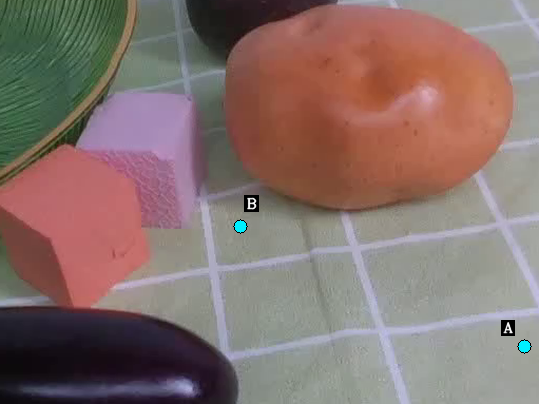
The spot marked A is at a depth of 28.4 centimetres.
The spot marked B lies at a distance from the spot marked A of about 10.3 centimetres.
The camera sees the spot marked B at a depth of 33.5 centimetres.
